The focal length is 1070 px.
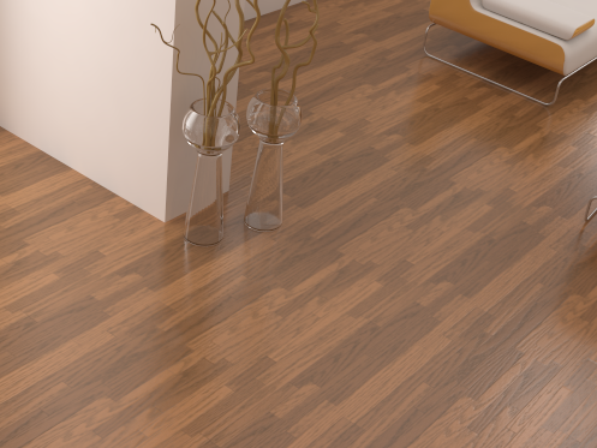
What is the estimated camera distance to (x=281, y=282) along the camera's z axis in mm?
3863

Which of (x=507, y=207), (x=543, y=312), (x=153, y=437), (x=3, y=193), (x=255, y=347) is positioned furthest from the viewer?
(x=507, y=207)

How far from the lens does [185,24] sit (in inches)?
146

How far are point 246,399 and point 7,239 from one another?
45.1 inches

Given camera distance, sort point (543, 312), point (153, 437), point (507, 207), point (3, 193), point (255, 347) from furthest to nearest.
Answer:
point (507, 207) → point (3, 193) → point (543, 312) → point (255, 347) → point (153, 437)

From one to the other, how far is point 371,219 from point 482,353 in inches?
34.0

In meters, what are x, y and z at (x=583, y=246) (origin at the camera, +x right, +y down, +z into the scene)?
(1.16, 0.09, 4.27)

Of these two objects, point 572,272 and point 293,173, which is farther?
point 293,173

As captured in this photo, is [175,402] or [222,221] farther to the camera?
[222,221]

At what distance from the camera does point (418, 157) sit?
15.6 feet

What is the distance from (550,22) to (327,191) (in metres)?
1.63

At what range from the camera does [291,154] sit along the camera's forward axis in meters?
4.64

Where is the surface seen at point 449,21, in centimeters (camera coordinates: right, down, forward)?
(79, -106, 551)

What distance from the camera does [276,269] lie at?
155 inches

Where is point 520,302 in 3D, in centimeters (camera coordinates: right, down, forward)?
(83, 29, 391)

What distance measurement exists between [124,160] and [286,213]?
0.65 metres

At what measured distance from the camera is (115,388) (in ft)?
10.9

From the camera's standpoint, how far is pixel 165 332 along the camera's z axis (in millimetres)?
3575

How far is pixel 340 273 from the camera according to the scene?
13.0 feet

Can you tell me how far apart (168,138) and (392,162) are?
1169mm

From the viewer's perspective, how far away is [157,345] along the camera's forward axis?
352 centimetres

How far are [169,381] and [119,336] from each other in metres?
0.27
